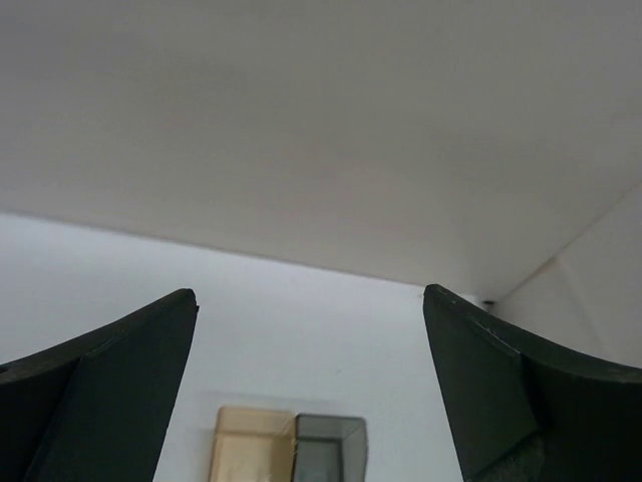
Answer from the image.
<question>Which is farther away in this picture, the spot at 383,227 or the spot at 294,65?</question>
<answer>The spot at 383,227.</answer>
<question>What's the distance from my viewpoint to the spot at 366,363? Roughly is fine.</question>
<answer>0.55 m.</answer>
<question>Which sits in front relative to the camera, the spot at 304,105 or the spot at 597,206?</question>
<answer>The spot at 304,105.</answer>
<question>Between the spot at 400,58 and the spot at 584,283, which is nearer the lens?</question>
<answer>The spot at 400,58.</answer>
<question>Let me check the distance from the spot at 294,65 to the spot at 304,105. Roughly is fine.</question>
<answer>0.04 m.</answer>
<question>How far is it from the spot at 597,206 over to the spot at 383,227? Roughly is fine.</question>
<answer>0.29 m.</answer>
